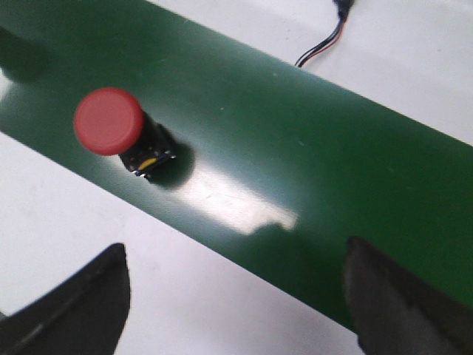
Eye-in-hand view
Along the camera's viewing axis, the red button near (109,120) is 18.3 centimeters out.
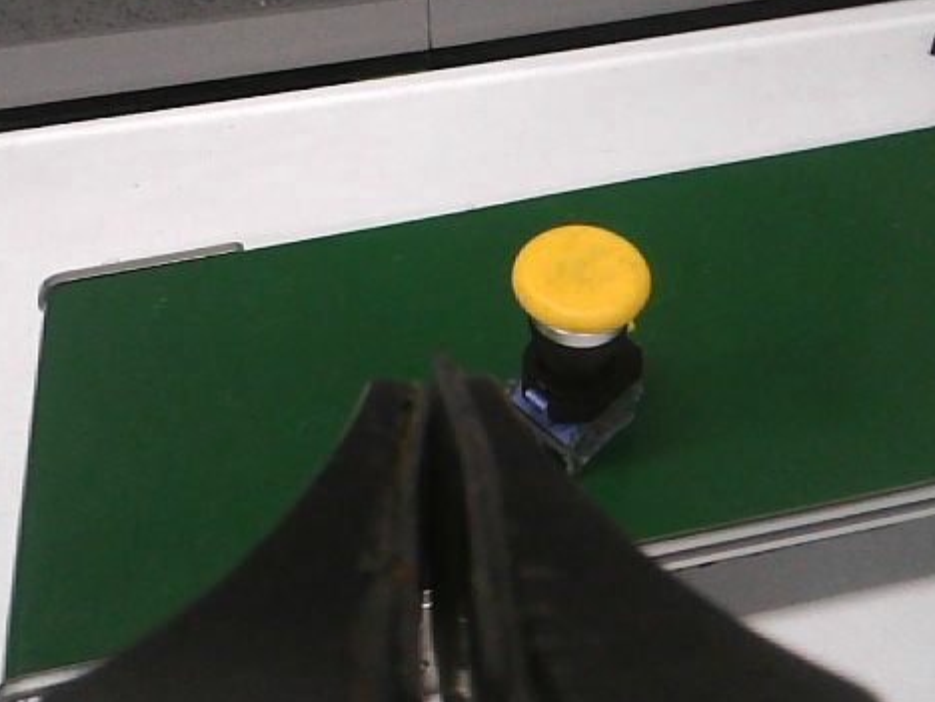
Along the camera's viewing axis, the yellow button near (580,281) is 25.7 centimeters out.
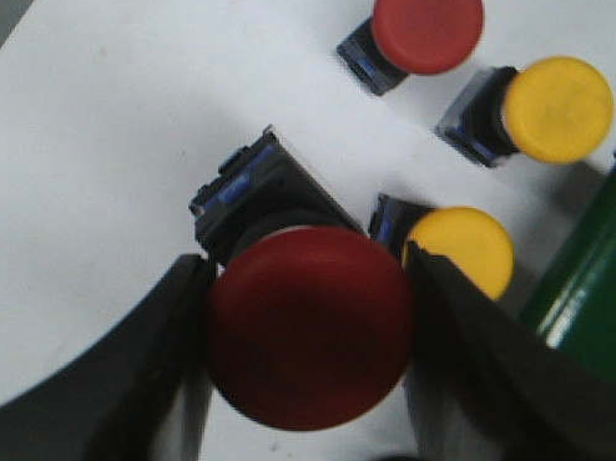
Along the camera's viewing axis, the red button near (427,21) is 20.6 centimeters out.
